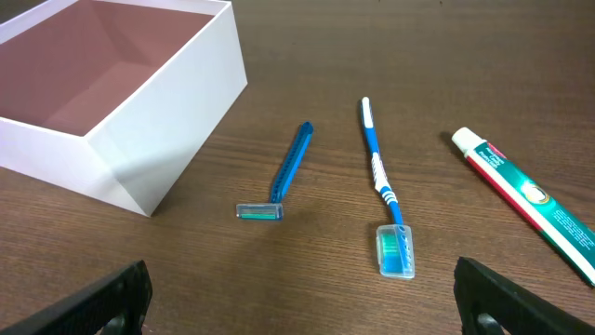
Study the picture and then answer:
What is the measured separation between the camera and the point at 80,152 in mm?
194

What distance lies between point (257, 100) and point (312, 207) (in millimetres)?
153

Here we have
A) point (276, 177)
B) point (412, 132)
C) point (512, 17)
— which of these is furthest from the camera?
point (512, 17)

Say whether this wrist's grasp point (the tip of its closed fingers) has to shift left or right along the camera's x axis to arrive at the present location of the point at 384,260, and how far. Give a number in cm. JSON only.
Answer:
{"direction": "right", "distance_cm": 6.2}

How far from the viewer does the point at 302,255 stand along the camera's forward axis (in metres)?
0.221

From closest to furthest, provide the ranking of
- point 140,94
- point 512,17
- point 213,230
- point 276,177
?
point 140,94 < point 213,230 < point 276,177 < point 512,17

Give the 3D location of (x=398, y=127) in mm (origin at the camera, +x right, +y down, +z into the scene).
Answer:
(103, -38, 299)

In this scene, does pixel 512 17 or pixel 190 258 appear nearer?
pixel 190 258

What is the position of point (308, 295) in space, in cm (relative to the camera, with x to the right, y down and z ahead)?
(0.9, 8.7, 20.3)

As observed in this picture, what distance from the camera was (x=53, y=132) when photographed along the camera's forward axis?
19.0cm

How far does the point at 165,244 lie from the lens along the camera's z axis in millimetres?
232

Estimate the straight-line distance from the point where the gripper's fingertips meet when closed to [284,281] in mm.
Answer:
124

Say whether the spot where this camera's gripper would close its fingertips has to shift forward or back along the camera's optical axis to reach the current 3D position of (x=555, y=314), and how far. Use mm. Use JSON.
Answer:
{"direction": "back", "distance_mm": 33}

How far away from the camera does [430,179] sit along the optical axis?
10.16 inches

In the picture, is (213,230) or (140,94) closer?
(140,94)

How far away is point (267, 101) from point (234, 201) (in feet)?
0.432

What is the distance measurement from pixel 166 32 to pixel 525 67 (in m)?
0.421

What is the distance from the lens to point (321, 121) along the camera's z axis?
1.021ft

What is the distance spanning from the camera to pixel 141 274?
0.300ft

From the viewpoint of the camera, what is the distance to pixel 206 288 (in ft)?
0.687

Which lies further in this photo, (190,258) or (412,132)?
(412,132)

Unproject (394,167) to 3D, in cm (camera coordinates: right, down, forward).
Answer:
(8.9, 0.1, 26.8)

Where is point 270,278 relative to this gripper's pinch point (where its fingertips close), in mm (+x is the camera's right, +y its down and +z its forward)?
(-17, 44, 116)

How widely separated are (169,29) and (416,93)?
0.939 feet

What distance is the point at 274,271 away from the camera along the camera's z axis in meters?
0.214

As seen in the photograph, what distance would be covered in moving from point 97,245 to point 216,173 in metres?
0.108

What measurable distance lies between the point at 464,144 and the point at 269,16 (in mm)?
354
